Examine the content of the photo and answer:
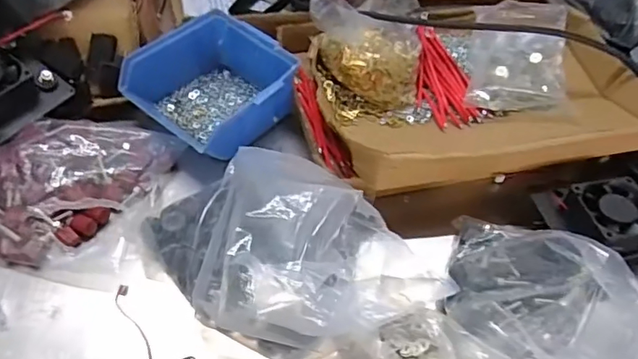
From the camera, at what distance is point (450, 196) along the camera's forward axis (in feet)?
1.681

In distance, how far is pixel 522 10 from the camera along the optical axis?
59.5 cm

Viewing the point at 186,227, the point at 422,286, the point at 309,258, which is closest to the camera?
the point at 309,258

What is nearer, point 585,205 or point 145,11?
point 585,205

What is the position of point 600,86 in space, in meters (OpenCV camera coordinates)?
(0.315, -0.101, 0.598)

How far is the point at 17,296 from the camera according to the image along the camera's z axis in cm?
40.1

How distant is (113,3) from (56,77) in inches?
4.52

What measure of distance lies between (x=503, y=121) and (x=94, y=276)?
1.369ft

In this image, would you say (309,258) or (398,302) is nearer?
(309,258)

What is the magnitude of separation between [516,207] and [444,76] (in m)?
0.163

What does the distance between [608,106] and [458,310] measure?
321 mm

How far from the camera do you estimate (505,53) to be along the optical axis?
0.604 m

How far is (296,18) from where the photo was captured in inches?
23.53

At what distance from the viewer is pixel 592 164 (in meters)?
0.537

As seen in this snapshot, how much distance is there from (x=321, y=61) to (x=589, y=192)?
0.293 meters

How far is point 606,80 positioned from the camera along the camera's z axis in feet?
1.947

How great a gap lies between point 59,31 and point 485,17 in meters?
0.449

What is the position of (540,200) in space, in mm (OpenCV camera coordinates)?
(199, 21, 466)

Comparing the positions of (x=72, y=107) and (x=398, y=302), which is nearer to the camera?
(x=398, y=302)

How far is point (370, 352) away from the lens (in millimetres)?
362

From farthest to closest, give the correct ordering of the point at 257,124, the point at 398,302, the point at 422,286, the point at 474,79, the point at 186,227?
1. the point at 474,79
2. the point at 257,124
3. the point at 186,227
4. the point at 422,286
5. the point at 398,302

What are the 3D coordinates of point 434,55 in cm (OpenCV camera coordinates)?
(12.7, -13.4, 59.1)

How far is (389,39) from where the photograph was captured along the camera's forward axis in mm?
557
